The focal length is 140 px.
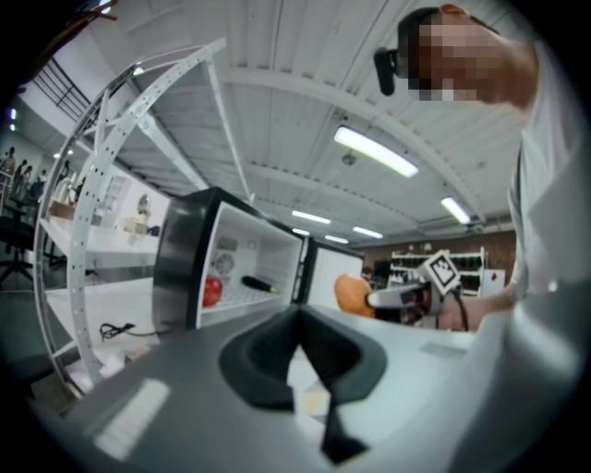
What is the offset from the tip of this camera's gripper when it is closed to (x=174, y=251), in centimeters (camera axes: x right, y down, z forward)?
(-29.0, -1.8, 15.1)

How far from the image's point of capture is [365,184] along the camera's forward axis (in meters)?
2.660

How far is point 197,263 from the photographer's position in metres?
0.211

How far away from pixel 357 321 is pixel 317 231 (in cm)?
560.9

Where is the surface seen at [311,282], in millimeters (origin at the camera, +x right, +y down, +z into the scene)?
(59, 183, 539)

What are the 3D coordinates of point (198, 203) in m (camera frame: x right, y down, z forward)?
(-0.202, -0.067, 0.246)

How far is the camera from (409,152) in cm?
152.2

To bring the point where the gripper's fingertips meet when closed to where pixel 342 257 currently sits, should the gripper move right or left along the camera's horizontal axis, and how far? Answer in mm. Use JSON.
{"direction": "right", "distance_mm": 212}

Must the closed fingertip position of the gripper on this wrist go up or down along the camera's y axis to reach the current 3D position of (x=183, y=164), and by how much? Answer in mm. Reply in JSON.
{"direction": "up", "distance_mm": 376}

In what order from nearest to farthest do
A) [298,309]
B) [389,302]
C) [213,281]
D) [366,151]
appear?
[298,309]
[389,302]
[213,281]
[366,151]

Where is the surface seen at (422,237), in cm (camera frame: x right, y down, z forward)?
(427.3, 4.5, 379.4)

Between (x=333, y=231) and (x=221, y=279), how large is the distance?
5.346 meters

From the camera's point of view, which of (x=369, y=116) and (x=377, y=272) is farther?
(x=377, y=272)

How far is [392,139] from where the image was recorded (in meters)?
1.420

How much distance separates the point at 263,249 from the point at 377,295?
52.4 cm

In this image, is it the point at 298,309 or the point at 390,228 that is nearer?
the point at 298,309

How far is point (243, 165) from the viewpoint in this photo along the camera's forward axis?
2706mm

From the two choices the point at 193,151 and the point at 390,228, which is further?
the point at 390,228

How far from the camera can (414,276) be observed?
0.221 metres

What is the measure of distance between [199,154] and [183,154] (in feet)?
0.674

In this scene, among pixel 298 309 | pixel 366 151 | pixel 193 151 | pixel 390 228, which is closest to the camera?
pixel 298 309

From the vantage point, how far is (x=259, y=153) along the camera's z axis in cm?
239.0

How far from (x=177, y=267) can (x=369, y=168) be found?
109.48 inches

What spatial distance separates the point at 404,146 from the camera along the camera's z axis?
1460mm

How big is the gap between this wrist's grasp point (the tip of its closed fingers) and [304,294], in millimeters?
443

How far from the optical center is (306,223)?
536.2 centimetres

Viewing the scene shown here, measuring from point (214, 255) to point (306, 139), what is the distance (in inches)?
85.49
